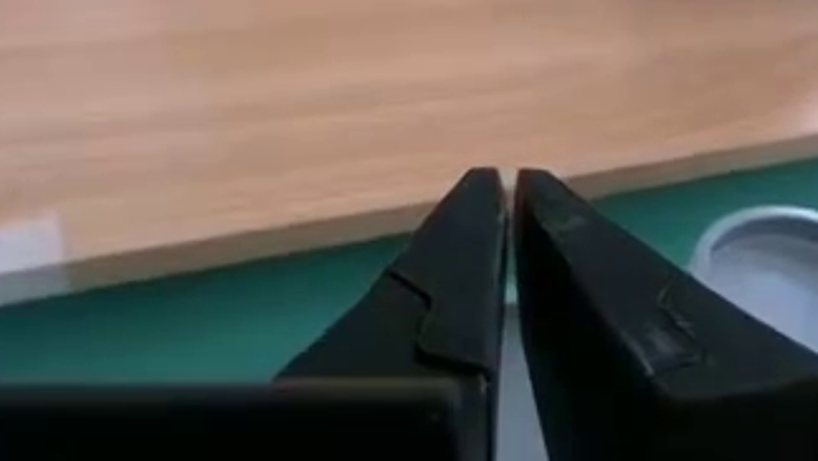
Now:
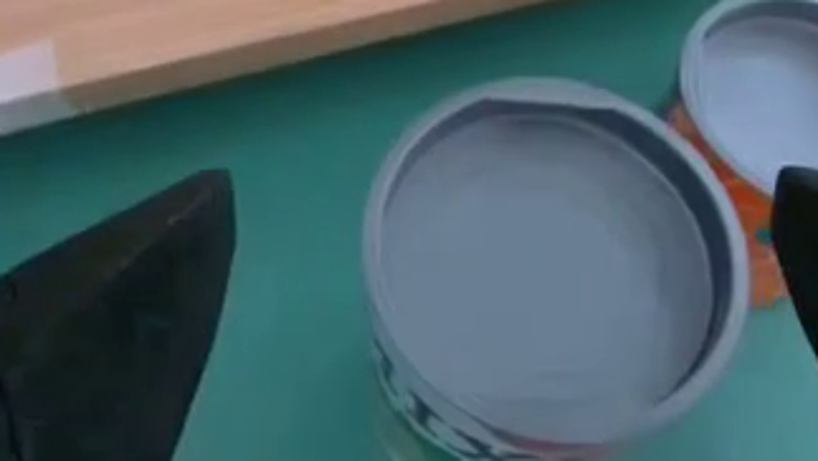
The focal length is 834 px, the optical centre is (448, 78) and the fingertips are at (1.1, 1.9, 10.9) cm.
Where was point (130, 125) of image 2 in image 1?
[121, 306]
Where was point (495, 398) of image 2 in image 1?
out of view
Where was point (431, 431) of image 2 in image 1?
out of view
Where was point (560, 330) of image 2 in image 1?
out of view
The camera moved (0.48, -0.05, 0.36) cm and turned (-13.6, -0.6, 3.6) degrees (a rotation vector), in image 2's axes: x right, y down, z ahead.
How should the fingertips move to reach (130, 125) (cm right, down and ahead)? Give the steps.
Match in image 1: (121, 306)
Lens distortion: small
With the camera's turn undone = (121, 306) rotated by (13.6, 0.6, -3.6) degrees = (151, 121)
Disparity in x = 151 - 130 = 21 px
Pixels from centre = 151 - 448 = -297 px
Depth = (focal length * move right - pixels from centre * move ahead) / disparity = (834 * 0.48 - (-297) * 0.36) / 21 = (400.32 - (-106.92)) / 21 = 507.24 / 21 = 24.2 cm
Right of the camera = (x - centre x) * depth / focal length = (130 - 448) * 24.2 / 834 = -9.2 cm
Down from the camera = (y - centre y) * depth / focal length = (125 - 78) * 24.2 / 834 = 1.4 cm
Offset = (right, down, depth) - fingertips = (-9.2, 1.4, 24.2) - (1.1, 1.9, 10.9) = (-10.3, -0.5, 13.3) cm
Between the fingers? no
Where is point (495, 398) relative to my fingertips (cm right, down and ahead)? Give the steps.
Match in image 1: out of view, so can't triangulate
Depth ~ 13.2 cm
Right of the camera = (x - centre x) * depth / focal length = (495 - 448) * 13.2 / 834 = 0.7 cm
Down from the camera = (y - centre y) * depth / focal length = (398 - 78) * 13.2 / 834 = 5.1 cm
Offset = (right, down, depth) - fingertips = (0.7, 5.1, 13.2) - (1.1, 1.9, 10.9) = (-0.4, 3.2, 2.3) cm
Between the fingers? no
